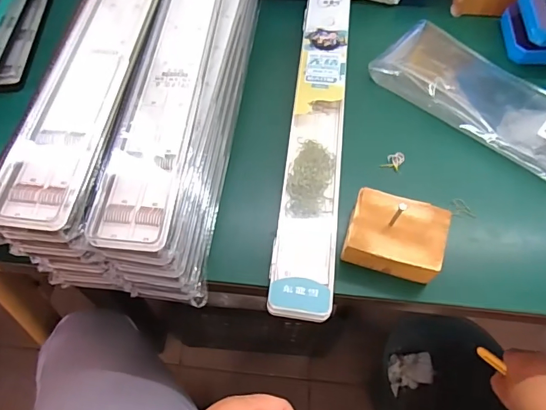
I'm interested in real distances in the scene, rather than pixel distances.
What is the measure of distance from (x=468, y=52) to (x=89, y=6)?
45.9cm

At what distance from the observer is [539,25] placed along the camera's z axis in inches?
20.44

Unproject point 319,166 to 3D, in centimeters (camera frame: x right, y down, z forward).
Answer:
(4.9, -4.1, 46.6)

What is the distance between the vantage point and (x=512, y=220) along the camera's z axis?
0.451 m

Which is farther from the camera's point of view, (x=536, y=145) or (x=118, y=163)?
(x=536, y=145)

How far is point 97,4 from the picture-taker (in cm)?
39.6

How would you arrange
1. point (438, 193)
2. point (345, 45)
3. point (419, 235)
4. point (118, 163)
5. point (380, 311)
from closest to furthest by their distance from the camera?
point (118, 163)
point (419, 235)
point (438, 193)
point (345, 45)
point (380, 311)

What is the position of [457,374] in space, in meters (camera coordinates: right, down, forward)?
(0.398, 0.368, 0.968)

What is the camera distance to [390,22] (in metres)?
0.616

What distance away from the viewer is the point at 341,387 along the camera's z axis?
100.2 cm

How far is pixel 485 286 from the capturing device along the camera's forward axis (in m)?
0.421

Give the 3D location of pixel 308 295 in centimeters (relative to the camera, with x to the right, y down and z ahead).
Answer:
(3.1, 8.0, 38.4)

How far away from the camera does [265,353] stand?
1041 millimetres

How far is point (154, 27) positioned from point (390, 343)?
83.9 centimetres

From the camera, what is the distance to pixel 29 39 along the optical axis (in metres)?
0.463

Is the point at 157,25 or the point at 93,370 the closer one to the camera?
the point at 157,25

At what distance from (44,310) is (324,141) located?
0.564m

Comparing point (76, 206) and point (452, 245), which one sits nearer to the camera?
point (76, 206)

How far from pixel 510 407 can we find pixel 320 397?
0.597 metres

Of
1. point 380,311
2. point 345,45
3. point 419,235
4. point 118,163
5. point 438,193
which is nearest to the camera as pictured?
point 118,163

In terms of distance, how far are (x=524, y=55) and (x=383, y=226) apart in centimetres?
32.0

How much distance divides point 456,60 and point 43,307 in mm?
732

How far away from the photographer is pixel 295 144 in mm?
488
